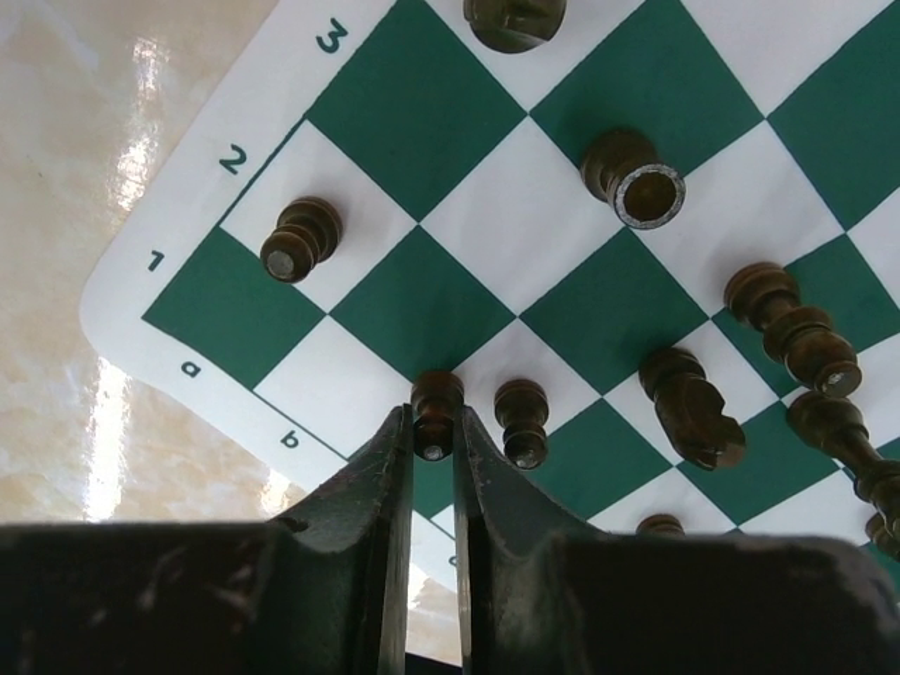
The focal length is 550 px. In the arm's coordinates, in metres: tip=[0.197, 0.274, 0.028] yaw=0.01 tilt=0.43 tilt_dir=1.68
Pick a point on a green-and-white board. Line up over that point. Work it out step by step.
Green-and-white board: pixel (408, 134)
Going straight down, the gripper lands at: (438, 397)
Offset right in the image ≈ -0.007 m
Offset up in the image ≈ 0.070 m
Image right, in the arm's axes = (cos(yaw), sin(yaw)) = (cos(0.01), sin(0.01)) = (1.000, 0.010)
Image up, in the arm's axes = (-sin(yaw), cos(yaw)) = (-0.010, 1.000)
Move = offset right × image right + offset up × image up = -0.007 × (1.000, 0.010) + 0.070 × (-0.010, 1.000) = (-0.008, 0.070) m
Goal = tip + move = (0.197, 0.274) + (-0.008, 0.070) = (0.189, 0.344) m
Distance to move = √((-0.008)² + 0.070²) = 0.070 m
Lined up before moving (within 0.02 m)? 0.070 ≥ 0.02, so no
